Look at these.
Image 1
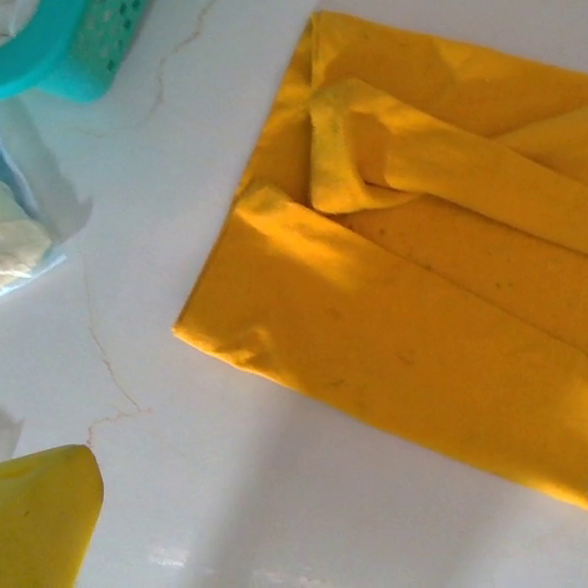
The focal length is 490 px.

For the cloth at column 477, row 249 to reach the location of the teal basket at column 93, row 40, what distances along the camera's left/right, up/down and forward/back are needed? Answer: left by 0.171 m, up by 0.079 m, back by 0.062 m
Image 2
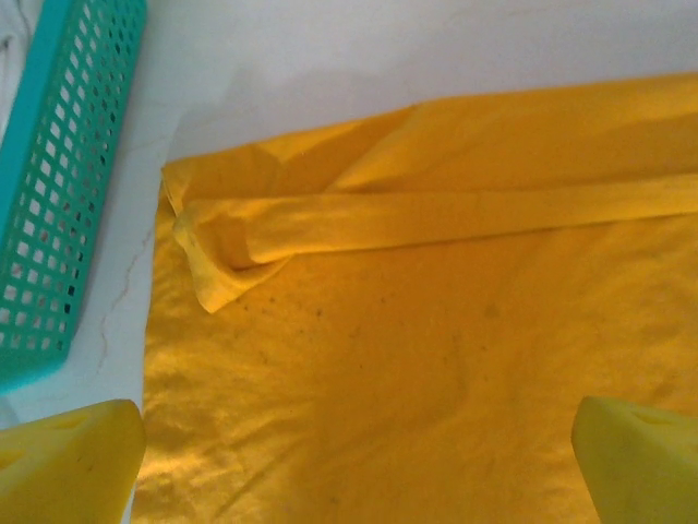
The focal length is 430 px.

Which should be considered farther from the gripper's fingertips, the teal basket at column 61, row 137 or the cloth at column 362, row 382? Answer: the teal basket
